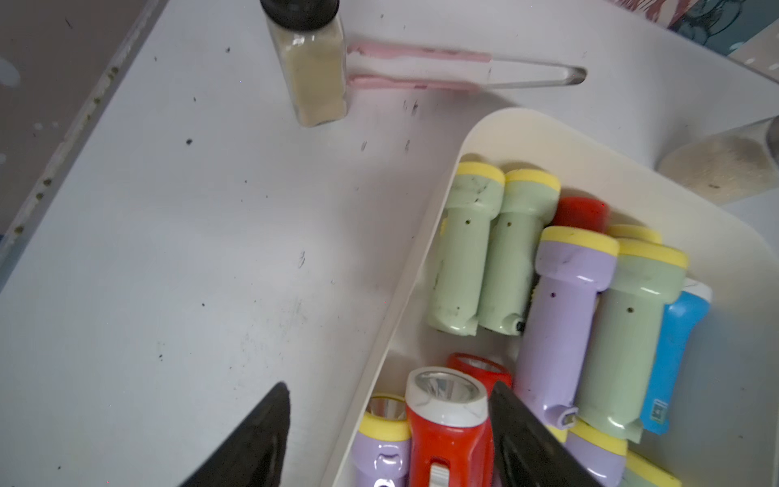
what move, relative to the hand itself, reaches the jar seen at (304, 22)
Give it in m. 0.046 to the left, 0.119 up and 0.123 forward
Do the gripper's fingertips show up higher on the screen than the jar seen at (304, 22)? no
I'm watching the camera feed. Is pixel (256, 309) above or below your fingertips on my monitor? above
